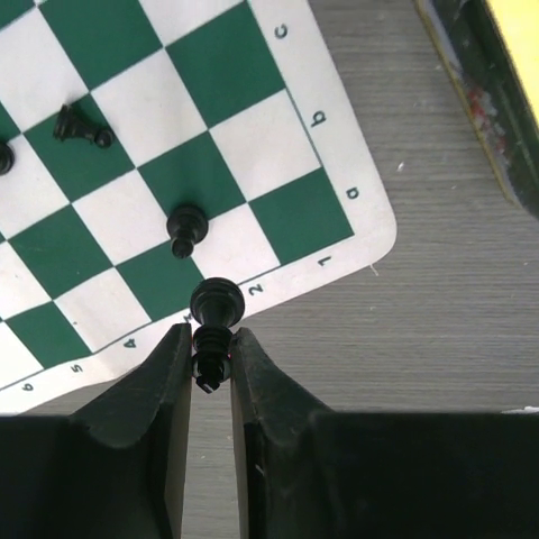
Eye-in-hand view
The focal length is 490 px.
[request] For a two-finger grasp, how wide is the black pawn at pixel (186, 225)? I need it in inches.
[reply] 0.7 in
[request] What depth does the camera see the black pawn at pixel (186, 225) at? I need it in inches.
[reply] 8.6 in
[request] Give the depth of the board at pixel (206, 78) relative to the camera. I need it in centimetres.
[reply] 20.1 cm
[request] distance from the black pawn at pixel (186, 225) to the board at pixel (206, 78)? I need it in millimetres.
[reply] 63 mm
